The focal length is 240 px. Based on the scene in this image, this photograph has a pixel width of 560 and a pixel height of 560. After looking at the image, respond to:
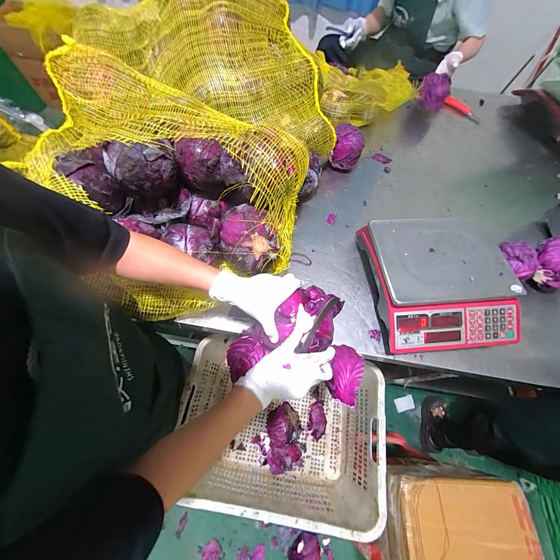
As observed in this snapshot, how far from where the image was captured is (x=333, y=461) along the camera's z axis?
83.8 cm

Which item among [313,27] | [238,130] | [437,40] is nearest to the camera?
[238,130]

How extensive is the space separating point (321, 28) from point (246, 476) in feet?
7.80

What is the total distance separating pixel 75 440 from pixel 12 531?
0.223ft

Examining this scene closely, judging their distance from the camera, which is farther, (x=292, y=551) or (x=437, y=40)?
(x=437, y=40)

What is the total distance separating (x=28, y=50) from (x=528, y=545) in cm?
327.9

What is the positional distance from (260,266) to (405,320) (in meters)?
0.33

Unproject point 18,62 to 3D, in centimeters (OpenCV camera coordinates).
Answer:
(-185.6, -154.1, 168.0)

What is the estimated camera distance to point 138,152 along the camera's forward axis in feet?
1.50

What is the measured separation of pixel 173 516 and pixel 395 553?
85.5 centimetres

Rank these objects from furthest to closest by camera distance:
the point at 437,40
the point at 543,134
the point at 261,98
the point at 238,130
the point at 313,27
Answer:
the point at 313,27, the point at 437,40, the point at 543,134, the point at 261,98, the point at 238,130

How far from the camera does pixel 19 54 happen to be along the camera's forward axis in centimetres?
163.5

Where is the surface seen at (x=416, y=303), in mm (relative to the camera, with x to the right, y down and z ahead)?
(280, 48, 486)

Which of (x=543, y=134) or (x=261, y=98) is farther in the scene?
(x=543, y=134)

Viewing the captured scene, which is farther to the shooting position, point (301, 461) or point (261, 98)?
point (301, 461)

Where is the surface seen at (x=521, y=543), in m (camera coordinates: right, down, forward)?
(0.519, 0.566, 0.509)

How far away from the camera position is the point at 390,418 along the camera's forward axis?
1124 mm

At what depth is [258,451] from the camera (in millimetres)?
832

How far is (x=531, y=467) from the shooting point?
2.562 ft

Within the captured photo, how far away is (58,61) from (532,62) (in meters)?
2.50

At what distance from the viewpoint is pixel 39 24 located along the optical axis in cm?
151.5

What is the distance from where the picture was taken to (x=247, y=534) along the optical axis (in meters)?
0.94

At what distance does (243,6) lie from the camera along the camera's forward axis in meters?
0.58
